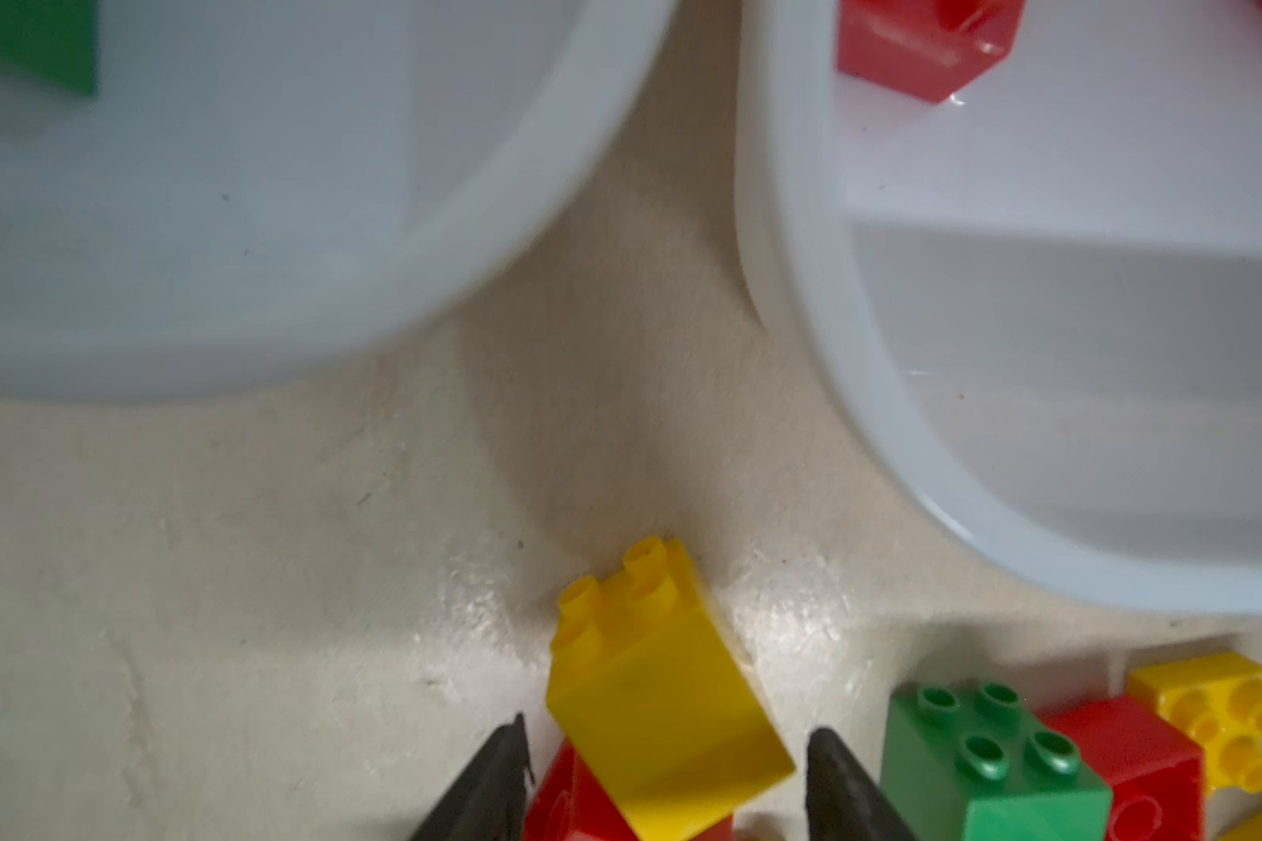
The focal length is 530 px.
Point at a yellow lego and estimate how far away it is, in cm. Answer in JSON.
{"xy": [657, 709], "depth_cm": 9.5}
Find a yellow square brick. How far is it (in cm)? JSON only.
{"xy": [1210, 693], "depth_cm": 13.7}
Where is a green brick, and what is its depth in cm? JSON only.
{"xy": [989, 785], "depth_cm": 11.1}
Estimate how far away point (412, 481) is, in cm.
11.4
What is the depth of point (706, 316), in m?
0.113
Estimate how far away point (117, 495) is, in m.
0.109
